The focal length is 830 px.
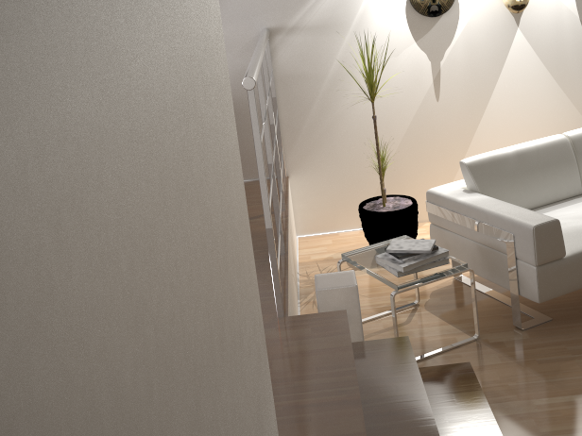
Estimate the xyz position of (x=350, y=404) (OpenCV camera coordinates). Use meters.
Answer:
(0.20, 0.62, 2.91)

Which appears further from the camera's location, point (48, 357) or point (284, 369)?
point (284, 369)

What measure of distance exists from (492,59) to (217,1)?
12.8ft

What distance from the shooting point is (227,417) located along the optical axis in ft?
4.67

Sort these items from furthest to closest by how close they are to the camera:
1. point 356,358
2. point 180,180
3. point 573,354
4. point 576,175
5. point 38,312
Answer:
point 576,175, point 573,354, point 356,358, point 180,180, point 38,312

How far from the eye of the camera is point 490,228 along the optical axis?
13.9ft

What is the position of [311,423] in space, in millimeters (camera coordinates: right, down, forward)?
(66, 660, 2835)

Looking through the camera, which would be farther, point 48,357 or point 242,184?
point 242,184

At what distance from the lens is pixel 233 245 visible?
5.89 ft

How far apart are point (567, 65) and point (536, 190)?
1356mm

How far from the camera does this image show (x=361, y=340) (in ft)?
12.7

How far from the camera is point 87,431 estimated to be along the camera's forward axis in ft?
2.14

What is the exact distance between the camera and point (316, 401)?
2958 mm

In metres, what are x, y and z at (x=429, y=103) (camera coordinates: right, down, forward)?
(0.95, -0.79, 5.66)

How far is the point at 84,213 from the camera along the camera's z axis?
69 cm

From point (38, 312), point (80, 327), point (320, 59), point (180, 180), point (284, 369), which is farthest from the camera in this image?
point (320, 59)

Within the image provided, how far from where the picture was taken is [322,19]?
548cm

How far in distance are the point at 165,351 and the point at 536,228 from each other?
3.24m

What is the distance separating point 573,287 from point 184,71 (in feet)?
10.6

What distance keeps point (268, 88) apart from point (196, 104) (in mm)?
3444

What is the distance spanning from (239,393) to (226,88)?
0.75 m

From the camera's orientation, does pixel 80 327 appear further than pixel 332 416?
No

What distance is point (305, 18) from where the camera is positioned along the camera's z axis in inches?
216
